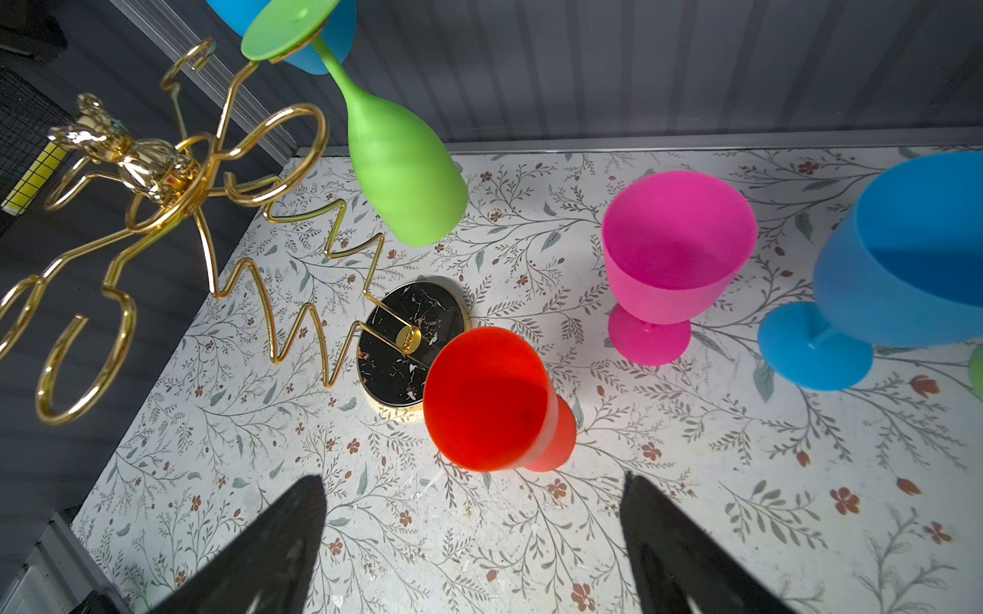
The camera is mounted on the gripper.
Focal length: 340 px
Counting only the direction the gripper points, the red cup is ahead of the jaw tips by 14.4cm.
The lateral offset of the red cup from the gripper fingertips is 0.5cm right.
